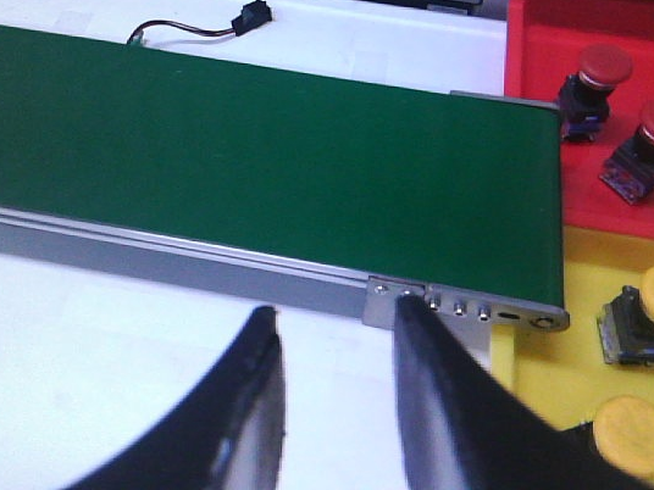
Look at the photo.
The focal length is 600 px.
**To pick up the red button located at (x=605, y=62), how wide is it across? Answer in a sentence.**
The width across the red button located at (x=605, y=62) works out to 3.5 cm.

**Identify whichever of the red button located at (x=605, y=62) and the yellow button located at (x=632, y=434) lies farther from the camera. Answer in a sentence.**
In terms of distance to the camera, between the red button located at (x=605, y=62) and the yellow button located at (x=632, y=434) the larger belongs to the red button.

